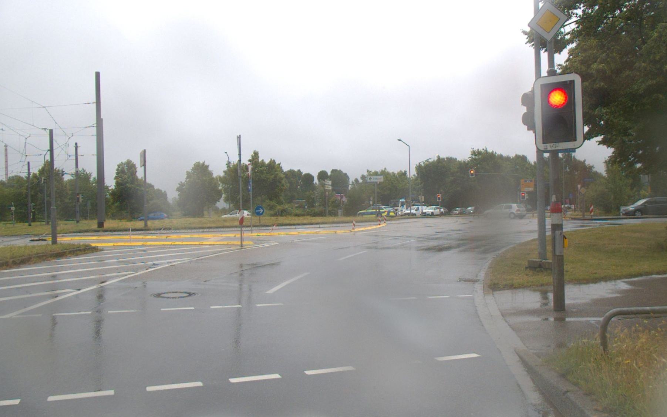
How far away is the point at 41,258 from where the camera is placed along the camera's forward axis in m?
15.6

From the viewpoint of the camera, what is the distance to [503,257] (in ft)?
48.8

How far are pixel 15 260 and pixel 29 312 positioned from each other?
677 centimetres

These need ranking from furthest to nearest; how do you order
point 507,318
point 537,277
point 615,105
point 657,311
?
point 615,105 > point 537,277 > point 507,318 > point 657,311

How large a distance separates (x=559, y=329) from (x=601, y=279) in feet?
16.6

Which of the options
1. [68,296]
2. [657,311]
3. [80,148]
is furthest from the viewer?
[80,148]

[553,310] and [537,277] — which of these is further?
[537,277]

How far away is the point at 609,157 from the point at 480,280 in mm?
16174

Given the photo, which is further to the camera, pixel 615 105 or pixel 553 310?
pixel 615 105

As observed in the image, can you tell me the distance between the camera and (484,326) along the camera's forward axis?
7.48 metres

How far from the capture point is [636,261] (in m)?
14.6

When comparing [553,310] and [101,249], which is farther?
[101,249]

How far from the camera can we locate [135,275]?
1269 cm

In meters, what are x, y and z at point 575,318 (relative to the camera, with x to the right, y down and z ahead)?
(3.20, 1.38, 7.85)

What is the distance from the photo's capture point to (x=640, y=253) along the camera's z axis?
1667 centimetres

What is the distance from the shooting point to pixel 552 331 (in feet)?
23.3

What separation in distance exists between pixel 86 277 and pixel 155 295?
10.8ft

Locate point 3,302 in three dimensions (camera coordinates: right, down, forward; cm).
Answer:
(-507, 137, 926)

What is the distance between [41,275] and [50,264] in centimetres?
251

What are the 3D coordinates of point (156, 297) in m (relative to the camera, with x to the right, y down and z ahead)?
(-2.85, 1.37, 9.69)

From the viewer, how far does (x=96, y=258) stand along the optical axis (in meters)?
16.7

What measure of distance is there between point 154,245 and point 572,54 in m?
16.8

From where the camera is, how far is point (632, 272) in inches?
471
